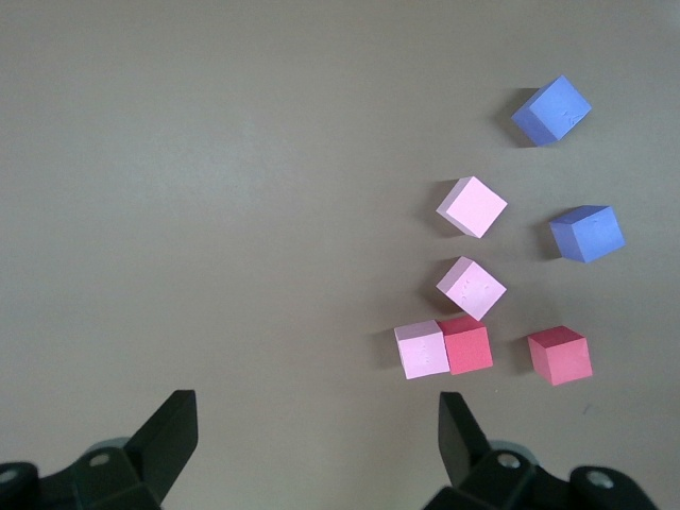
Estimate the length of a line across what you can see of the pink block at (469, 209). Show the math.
Physical size: about 6.4 cm
Opposite edges: (457, 226), (487, 187)
Size in pixels = sqrt((487 - 457)^2 + (226 - 187)^2) = 49 px
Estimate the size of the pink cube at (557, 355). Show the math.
Physical size: about 8.1 cm
Opposite edges: (532, 362), (588, 348)
Size in pixels = sqrt((588 - 532)^2 + (362 - 348)^2) = 58 px
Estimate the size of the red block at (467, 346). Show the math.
Physical size: about 7.8 cm
Opposite edges: (460, 317), (473, 369)
Size in pixels = sqrt((473 - 460)^2 + (369 - 317)^2) = 54 px
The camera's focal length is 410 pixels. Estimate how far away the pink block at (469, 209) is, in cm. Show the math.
Distance from the camera = focal length * physical size / size in pixels = 410 * 6.4 / 49 = 53.6 cm
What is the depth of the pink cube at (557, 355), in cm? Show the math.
Distance from the camera = focal length * physical size / size in pixels = 410 * 8.1 / 58 = 57.3 cm
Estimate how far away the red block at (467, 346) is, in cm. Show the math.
Distance from the camera = focal length * physical size / size in pixels = 410 * 7.8 / 54 = 59.2 cm
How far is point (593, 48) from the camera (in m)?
0.588
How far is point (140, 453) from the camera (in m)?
0.114
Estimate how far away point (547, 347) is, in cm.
58.8
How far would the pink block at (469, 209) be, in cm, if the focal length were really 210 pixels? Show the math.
Distance from the camera = focal length * physical size / size in pixels = 210 * 6.4 / 49 = 27.4 cm
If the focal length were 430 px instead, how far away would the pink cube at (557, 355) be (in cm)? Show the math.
Distance from the camera = focal length * physical size / size in pixels = 430 * 8.1 / 58 = 60.1 cm
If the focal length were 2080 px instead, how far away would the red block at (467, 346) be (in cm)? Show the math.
Distance from the camera = focal length * physical size / size in pixels = 2080 * 7.8 / 54 = 300.4 cm
